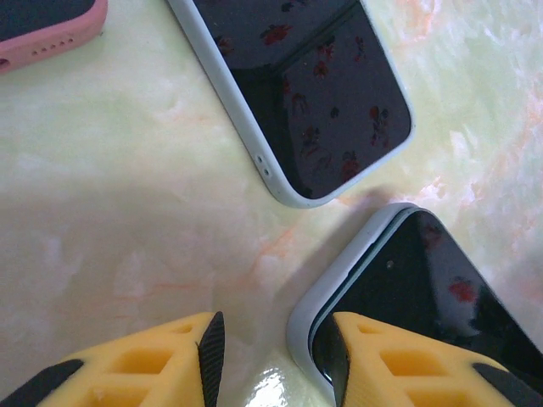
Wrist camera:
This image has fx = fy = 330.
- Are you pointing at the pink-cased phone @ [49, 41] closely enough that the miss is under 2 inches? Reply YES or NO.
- NO.
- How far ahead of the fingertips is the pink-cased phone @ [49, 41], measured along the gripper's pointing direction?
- 0.019 metres or so.
